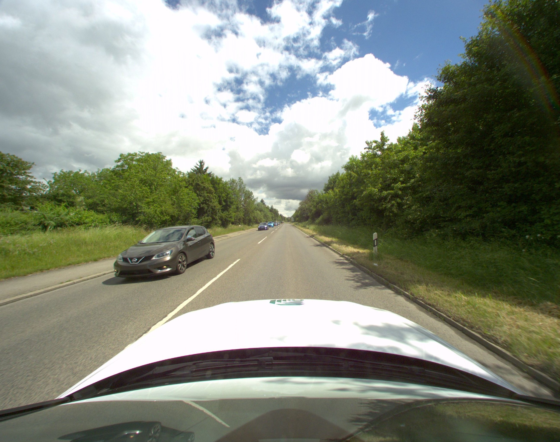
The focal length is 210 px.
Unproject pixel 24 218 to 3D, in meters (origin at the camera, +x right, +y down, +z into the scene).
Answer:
(-15.10, -0.06, 12.20)

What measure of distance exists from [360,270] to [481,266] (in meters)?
2.78

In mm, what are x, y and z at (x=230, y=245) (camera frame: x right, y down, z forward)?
(-3596, 1737, 14153)

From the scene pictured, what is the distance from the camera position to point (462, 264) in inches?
199

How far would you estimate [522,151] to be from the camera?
584 centimetres

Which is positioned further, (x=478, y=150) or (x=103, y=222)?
(x=103, y=222)

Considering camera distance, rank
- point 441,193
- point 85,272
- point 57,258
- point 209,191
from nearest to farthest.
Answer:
point 85,272, point 441,193, point 57,258, point 209,191

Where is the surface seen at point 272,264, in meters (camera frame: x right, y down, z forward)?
(-0.39, 1.58, 7.47)

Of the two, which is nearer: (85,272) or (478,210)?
(85,272)

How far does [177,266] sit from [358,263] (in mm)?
5830

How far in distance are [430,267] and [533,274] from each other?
2150mm

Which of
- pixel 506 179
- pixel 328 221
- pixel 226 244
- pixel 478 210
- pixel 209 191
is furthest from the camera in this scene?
pixel 328 221

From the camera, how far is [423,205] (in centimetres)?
1074

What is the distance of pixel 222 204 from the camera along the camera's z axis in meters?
39.0

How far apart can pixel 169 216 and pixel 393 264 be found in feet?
77.6

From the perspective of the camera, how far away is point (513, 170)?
19.7 feet

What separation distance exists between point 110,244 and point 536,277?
18.5 metres

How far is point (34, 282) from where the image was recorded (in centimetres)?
611

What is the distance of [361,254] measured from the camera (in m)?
7.90

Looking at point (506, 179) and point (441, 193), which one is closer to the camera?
point (506, 179)

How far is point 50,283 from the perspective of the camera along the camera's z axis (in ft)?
19.6

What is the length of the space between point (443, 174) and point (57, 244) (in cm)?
1865

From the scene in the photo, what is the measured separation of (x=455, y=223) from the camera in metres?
9.17
